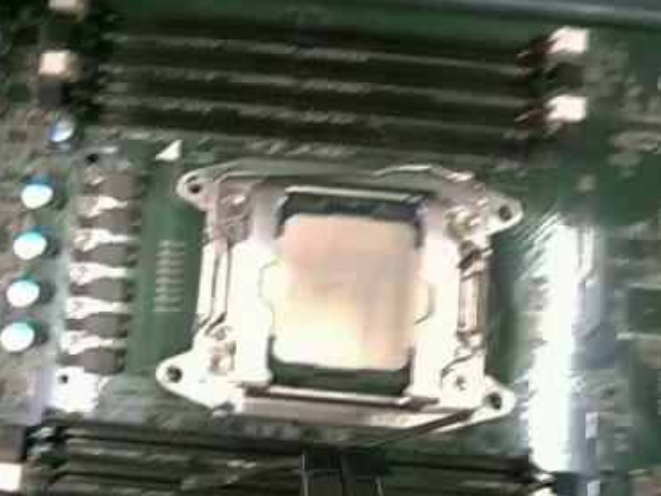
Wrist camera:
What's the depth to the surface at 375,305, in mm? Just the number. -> 209
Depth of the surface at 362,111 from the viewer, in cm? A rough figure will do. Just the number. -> 22
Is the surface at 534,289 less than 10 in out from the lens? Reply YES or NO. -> YES
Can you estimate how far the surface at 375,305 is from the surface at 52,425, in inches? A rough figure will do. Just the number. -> 4
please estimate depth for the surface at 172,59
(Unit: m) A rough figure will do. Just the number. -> 0.22
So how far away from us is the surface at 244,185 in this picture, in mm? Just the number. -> 212
